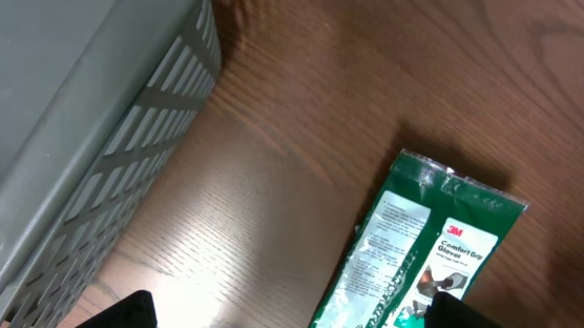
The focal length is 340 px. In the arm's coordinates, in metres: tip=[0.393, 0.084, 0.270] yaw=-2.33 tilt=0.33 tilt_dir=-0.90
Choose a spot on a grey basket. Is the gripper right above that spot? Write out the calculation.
Grey basket: pixel (60, 196)
Where the gripper would land: (274, 186)
Offset right in the picture ~ -0.075 m
Offset up in the picture ~ 0.028 m, ignoring height (the point only appears below the landing spot because of the viewpoint)
Picture right, in the arm's axes = (cos(yaw), sin(yaw)) = (cos(-2.33), sin(-2.33)) = (-0.688, -0.725)
Picture up, in the arm's axes = (-sin(yaw), cos(yaw)) = (0.725, -0.688)
Move = offset right * picture right + offset up * picture up = -0.075 * (-0.688, -0.725) + 0.028 * (0.725, -0.688) = (0.072, 0.035) m
Target = tip + move = (0.393, 0.084) + (0.072, 0.035) = (0.465, 0.119) m
Distance to move = sqrt(0.072**2 + 0.035**2) = 0.080 m
Lined up (within 0.02 m)? 0.080 >= 0.02, so no
